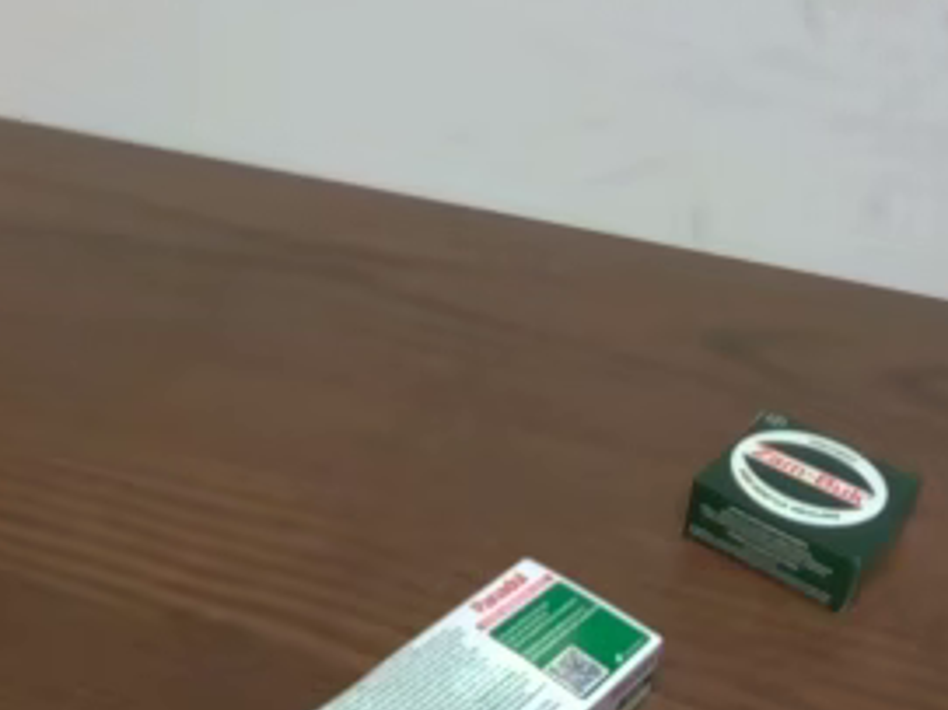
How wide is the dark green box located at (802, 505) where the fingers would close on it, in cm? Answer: My estimate is 6.5 centimeters.
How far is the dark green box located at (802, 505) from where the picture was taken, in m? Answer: I'd say 0.385 meters.
